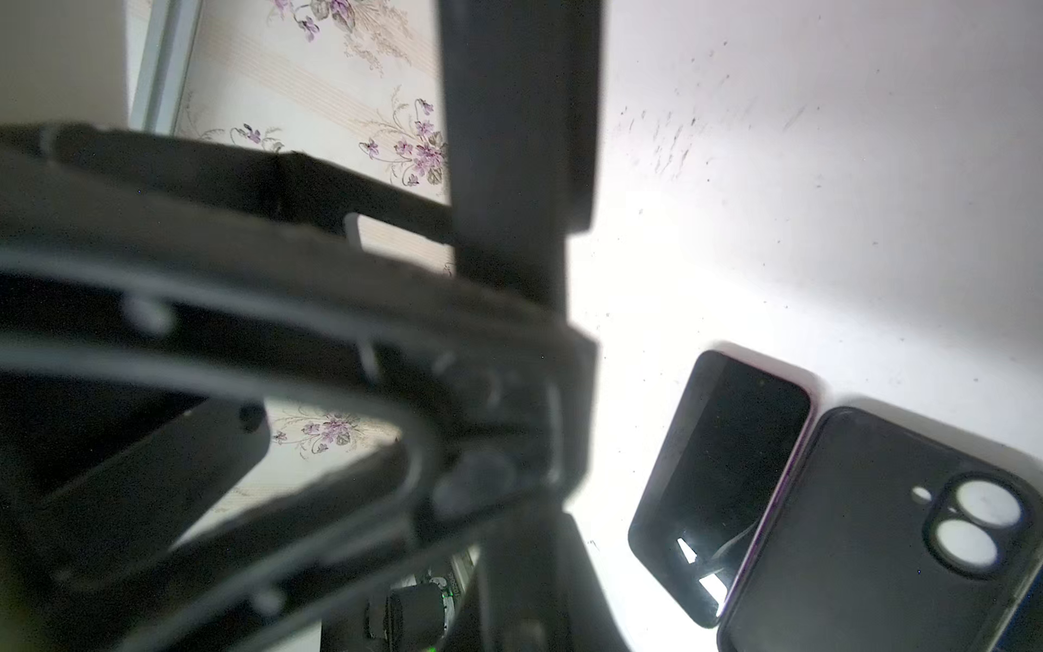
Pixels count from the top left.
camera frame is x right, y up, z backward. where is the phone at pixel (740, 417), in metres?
0.129, -0.054, -0.224
